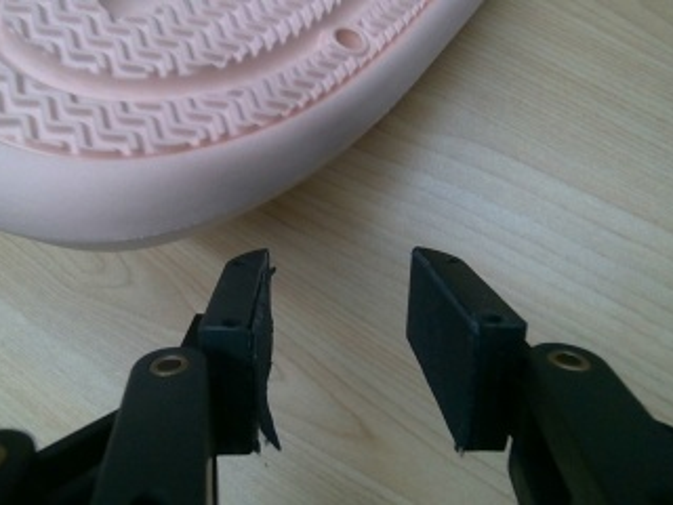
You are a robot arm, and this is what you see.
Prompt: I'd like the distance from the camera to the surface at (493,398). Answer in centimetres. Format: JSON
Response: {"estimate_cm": 7.9}

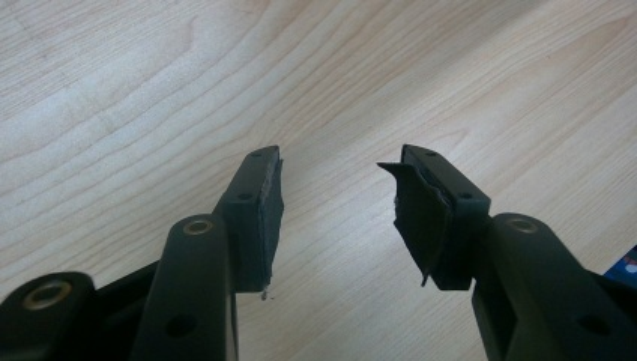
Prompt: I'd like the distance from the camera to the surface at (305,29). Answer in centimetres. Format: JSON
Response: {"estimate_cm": 18.1}

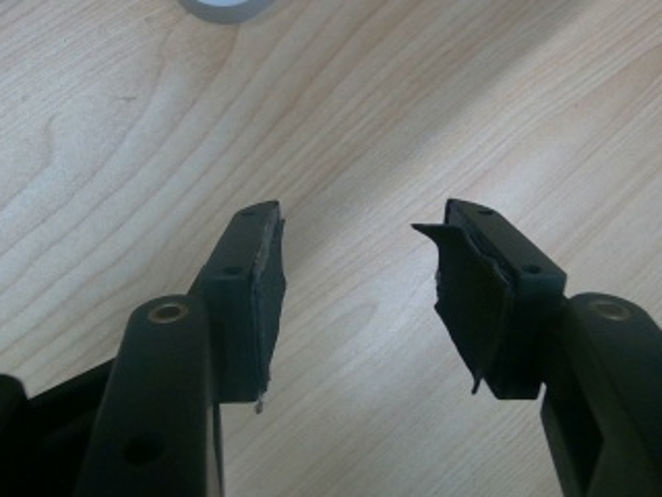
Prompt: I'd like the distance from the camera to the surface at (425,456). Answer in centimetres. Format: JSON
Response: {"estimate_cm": 18.1}

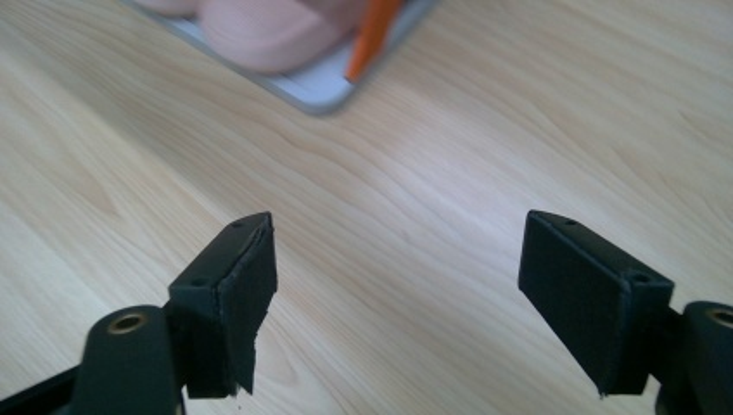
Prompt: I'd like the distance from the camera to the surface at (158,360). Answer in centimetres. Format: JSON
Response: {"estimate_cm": 5.8}

